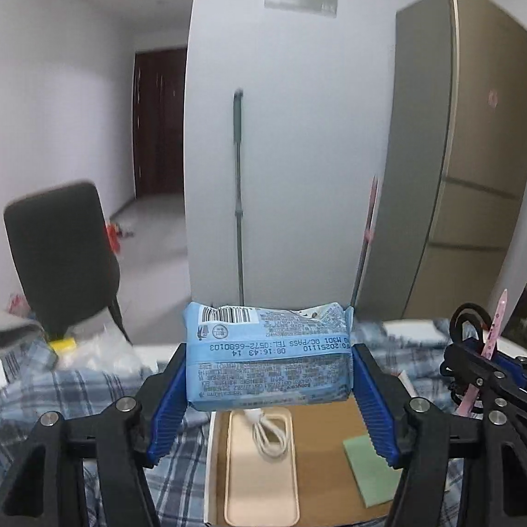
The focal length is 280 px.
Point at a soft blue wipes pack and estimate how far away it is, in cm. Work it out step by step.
Position in the image: (248, 357)
Endpoints: (268, 309), (269, 405)
Size in the image = √((269 − 268)² + (405 − 309)²) = 96 px
True size ≈ 3.7 cm
Depth = focal length × true size ÷ size in the image = 280 × 3.7 ÷ 96 = 10.8 cm
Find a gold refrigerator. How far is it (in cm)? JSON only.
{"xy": [463, 115], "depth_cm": 68.5}
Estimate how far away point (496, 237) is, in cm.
93.5
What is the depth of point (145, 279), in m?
1.974
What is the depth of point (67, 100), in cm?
159.0
